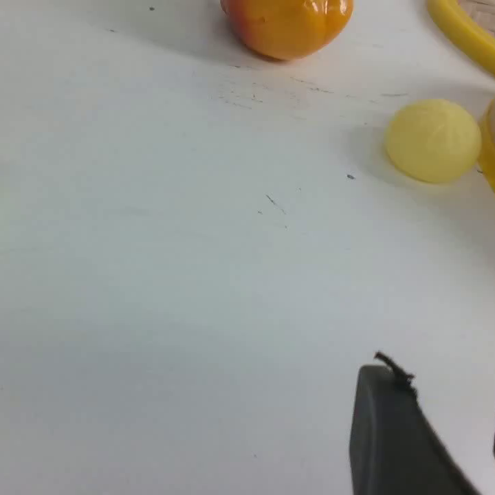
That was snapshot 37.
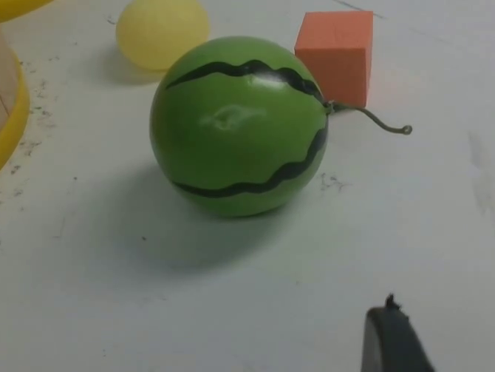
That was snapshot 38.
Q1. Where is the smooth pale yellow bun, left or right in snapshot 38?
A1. left

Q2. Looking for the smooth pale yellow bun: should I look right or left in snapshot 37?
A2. right

